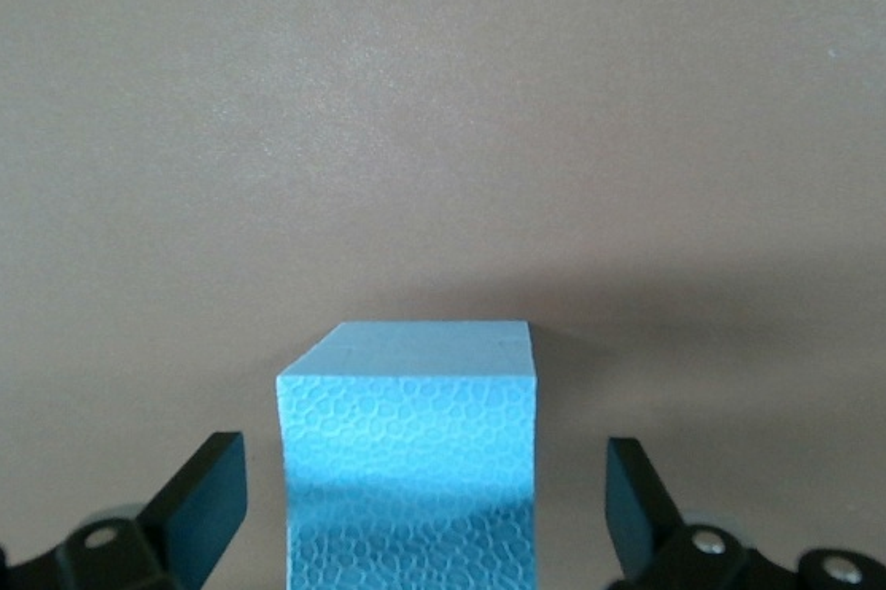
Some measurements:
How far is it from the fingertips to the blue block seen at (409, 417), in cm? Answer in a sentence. Right now, the blue block seen at (409, 417) is 3.1 centimetres from the gripper tips.
